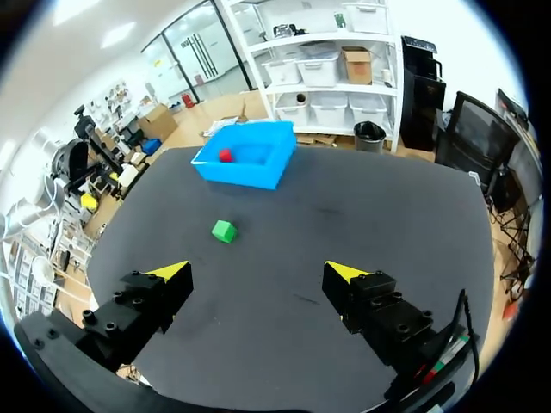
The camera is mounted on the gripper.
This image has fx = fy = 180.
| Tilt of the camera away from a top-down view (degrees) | 38° |
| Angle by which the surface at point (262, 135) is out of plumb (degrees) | 5° |
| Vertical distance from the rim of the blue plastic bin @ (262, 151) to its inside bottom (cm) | 6.9 centimetres |
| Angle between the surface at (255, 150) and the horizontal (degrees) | 3° |
